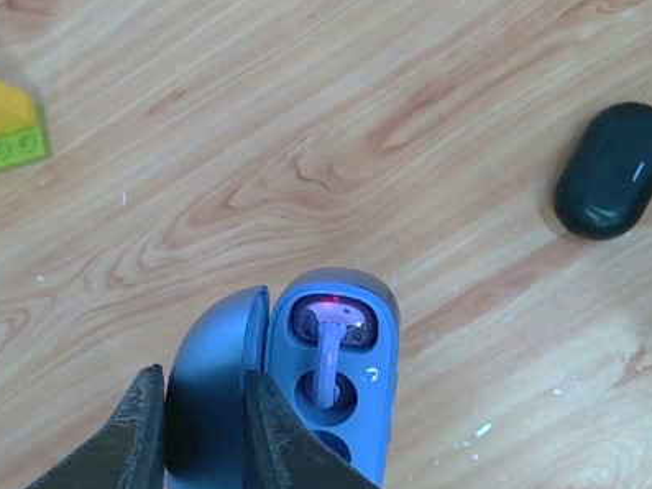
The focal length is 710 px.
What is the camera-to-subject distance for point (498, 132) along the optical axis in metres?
0.376

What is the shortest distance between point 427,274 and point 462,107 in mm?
87

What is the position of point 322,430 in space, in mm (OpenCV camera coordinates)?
(-1, 39, 147)

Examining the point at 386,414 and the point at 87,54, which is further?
the point at 87,54

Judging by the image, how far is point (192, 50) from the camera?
393 millimetres

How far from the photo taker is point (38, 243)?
1.236 ft

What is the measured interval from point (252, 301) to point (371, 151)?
0.821ft

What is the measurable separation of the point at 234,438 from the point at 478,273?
0.827 ft

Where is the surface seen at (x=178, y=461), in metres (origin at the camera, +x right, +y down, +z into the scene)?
(-0.028, 0.042, 0.132)

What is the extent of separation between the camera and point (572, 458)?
0.346 metres

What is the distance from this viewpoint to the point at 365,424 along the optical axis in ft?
0.488

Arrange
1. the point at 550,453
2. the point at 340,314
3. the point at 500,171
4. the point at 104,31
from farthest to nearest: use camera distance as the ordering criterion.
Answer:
the point at 104,31 > the point at 500,171 > the point at 550,453 > the point at 340,314

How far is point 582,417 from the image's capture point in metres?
0.349

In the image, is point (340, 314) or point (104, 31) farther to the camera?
point (104, 31)

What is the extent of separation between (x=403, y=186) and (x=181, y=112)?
0.125m

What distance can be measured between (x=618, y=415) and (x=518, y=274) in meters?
0.079

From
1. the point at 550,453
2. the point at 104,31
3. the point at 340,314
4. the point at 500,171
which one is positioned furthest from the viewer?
the point at 104,31

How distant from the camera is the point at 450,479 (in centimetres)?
34.6

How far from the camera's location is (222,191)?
377 mm

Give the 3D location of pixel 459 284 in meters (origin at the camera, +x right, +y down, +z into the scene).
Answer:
(0.064, 0.020, 0.363)

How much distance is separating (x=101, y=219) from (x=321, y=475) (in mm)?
316

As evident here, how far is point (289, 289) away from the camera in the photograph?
148 mm

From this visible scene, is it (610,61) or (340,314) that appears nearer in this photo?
(340,314)
